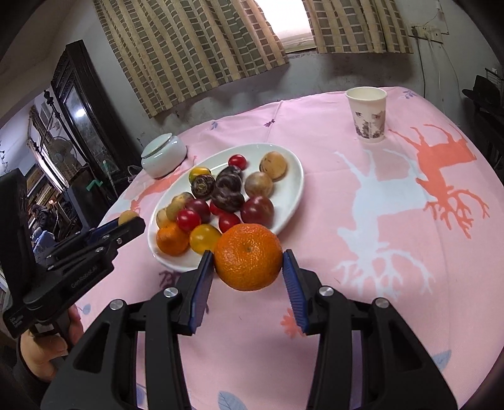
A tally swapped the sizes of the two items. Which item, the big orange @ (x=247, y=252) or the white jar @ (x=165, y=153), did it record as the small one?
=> the white jar
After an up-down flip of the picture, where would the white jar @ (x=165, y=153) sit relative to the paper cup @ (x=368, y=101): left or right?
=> left
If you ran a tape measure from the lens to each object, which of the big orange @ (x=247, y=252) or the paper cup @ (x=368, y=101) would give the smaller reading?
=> the big orange
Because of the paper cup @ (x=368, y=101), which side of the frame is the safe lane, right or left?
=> left
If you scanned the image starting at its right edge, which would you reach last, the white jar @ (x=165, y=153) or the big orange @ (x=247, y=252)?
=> the white jar
